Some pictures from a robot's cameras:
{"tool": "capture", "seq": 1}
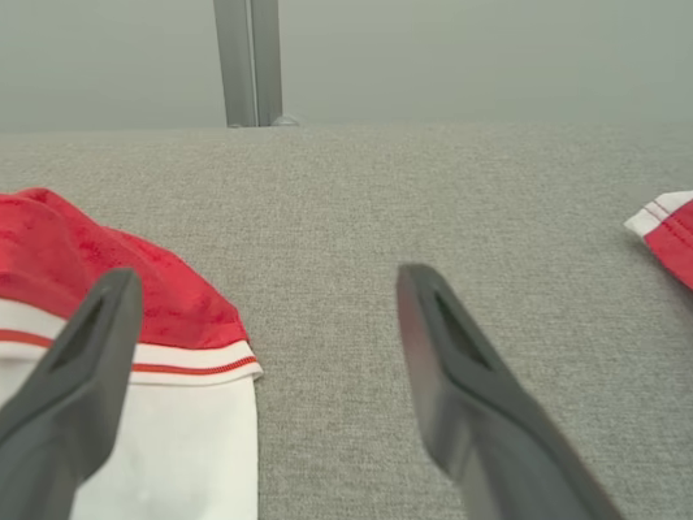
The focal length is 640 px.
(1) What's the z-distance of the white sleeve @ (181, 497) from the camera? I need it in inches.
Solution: Somewhere near 8.0 inches.
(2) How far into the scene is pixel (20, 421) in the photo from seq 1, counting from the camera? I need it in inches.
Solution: Its depth is about 2.9 inches.
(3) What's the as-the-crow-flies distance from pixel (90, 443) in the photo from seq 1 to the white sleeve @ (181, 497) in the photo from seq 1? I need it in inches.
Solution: Straight line: 5.3 inches.
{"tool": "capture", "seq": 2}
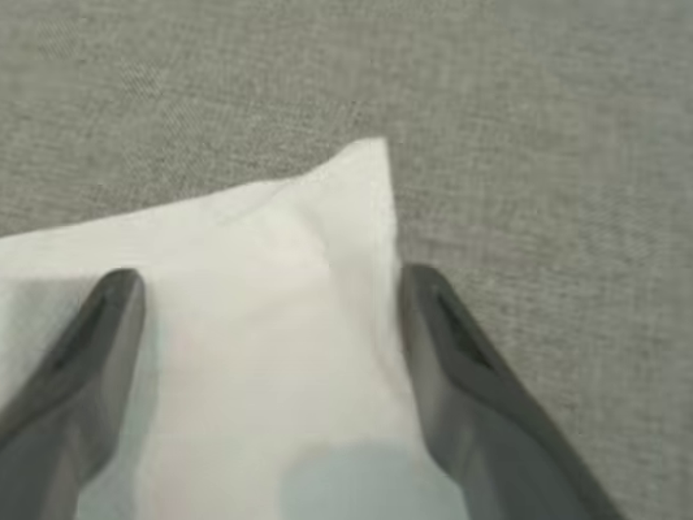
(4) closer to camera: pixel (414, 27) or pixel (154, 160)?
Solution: Pixel (154, 160) is the nearer one.
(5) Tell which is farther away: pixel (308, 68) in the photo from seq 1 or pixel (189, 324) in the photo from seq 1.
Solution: I'd go with pixel (308, 68) in the photo from seq 1.
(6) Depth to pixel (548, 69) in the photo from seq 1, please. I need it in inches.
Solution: The depth is 26.8 inches.
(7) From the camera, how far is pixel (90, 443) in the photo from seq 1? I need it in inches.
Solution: I'd say 3.2 inches.
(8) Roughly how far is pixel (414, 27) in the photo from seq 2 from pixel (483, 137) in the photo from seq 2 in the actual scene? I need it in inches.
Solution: Approximately 1.2 inches.
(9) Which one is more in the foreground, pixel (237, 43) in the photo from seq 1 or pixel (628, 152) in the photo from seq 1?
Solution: Pixel (628, 152) in the photo from seq 1 is closer.
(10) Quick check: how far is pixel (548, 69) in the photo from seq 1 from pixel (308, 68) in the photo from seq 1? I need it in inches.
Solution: approx 9.7 inches
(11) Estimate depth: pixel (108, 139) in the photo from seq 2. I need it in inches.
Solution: Approximately 4.6 inches.
